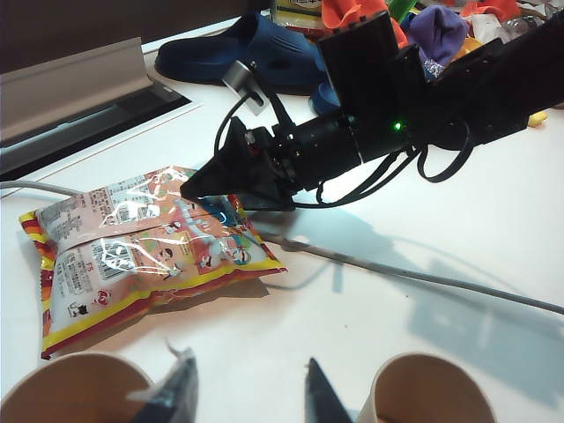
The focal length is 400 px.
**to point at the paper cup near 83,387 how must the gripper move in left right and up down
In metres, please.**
0.108 to the left, 0.118 down

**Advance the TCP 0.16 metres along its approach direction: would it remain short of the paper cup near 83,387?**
no

